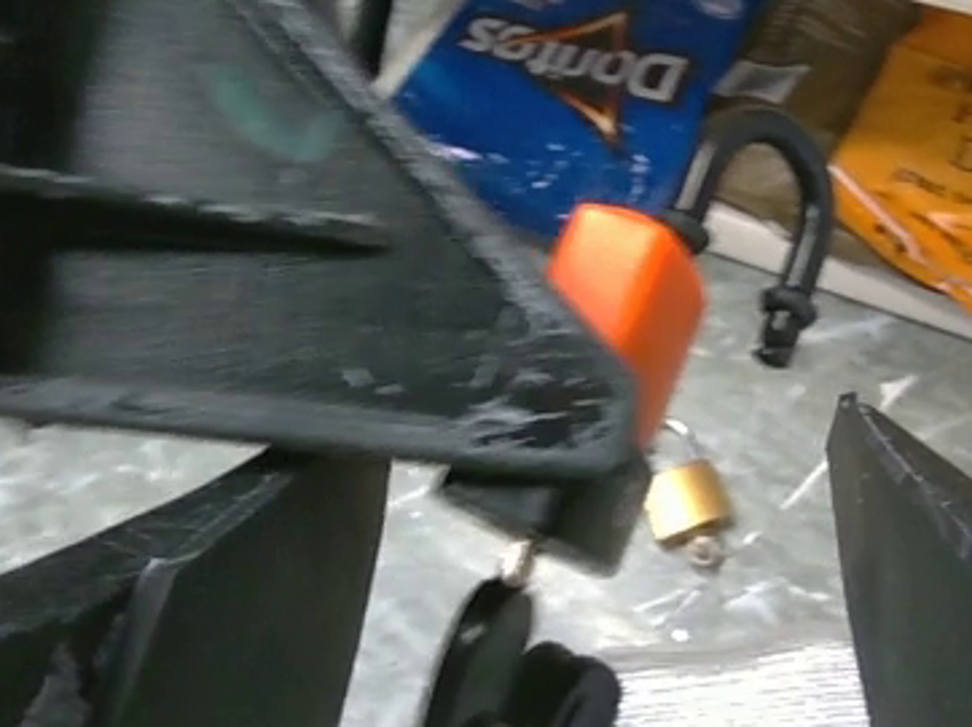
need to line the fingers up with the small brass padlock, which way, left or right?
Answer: right
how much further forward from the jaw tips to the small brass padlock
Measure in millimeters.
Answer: 158
